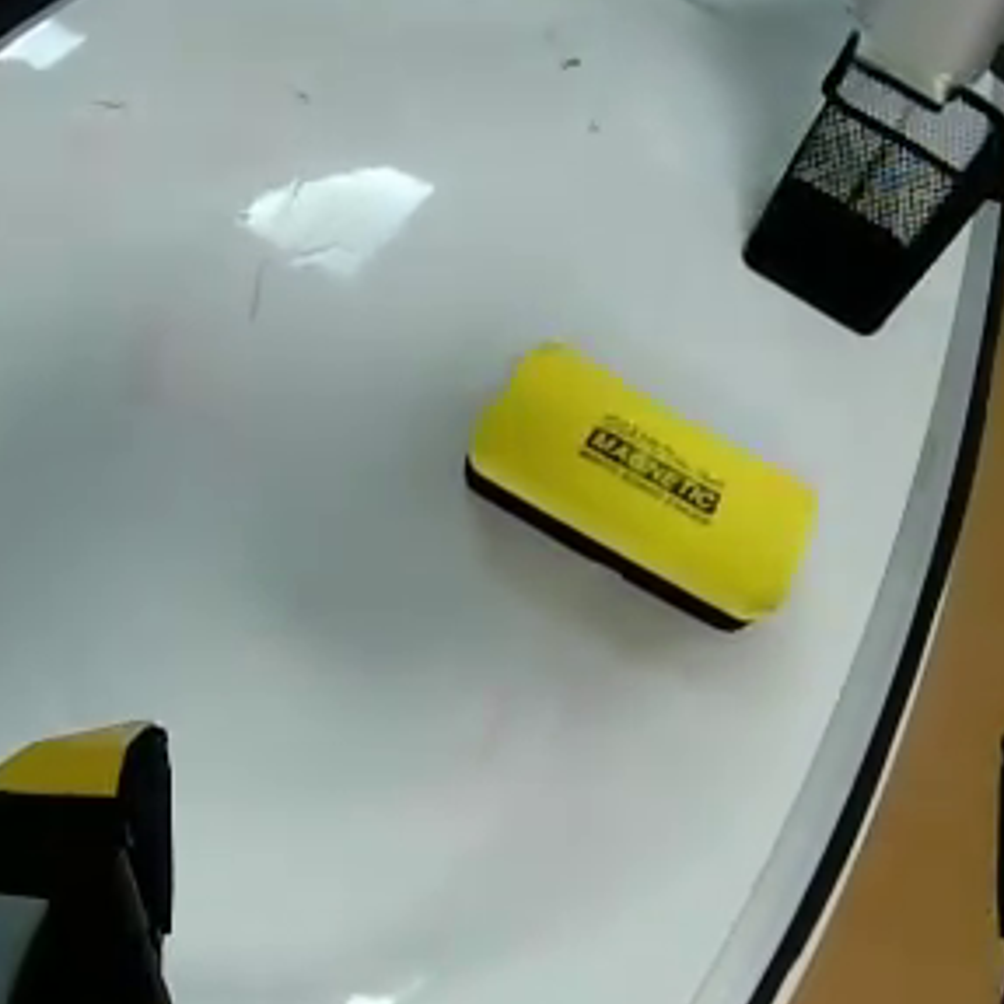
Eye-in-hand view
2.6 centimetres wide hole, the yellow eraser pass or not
nope

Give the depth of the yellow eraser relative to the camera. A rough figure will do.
23 centimetres

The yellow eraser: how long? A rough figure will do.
11 centimetres

